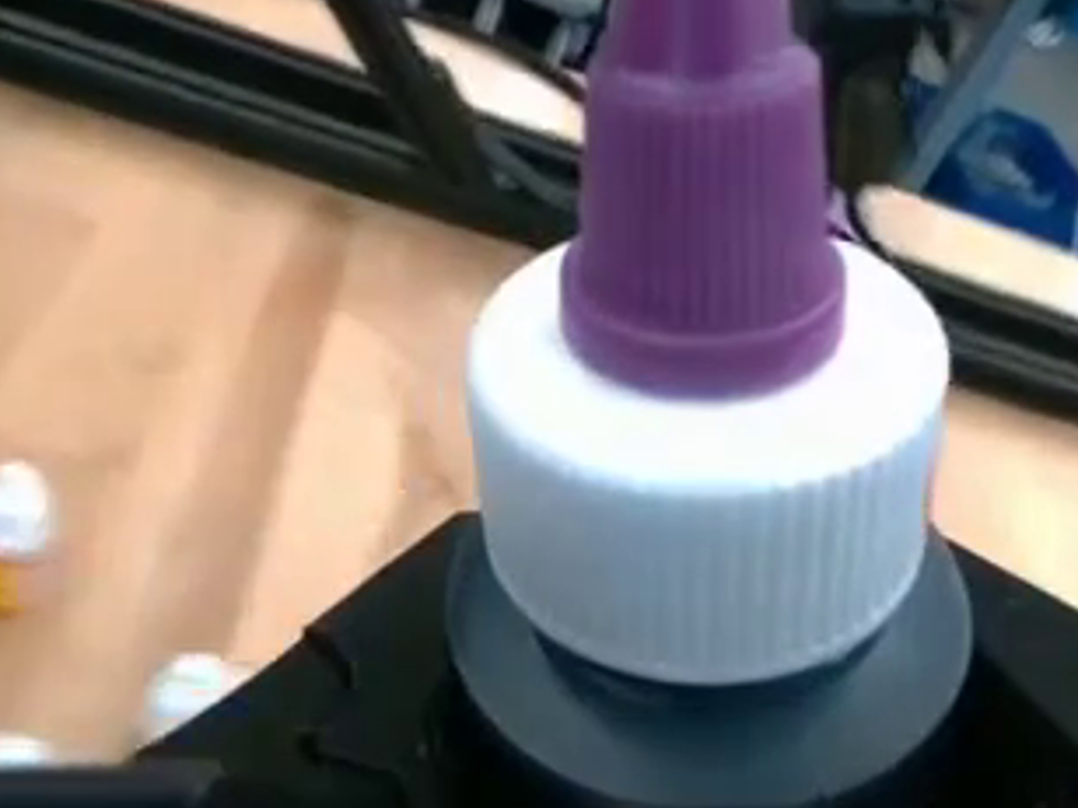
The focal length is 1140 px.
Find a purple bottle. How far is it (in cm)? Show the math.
Pixel: (708, 606)
Endpoints: (470, 398), (943, 398)
Size in pixels = 943 - 470 = 473 px
Actual size ≈ 2.7 cm
Distance from the camera = focal length · actual size / size in pixels = 1140 · 2.7 / 473 = 6.5 cm
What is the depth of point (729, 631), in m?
0.064
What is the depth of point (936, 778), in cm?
7.5
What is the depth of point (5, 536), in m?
0.280
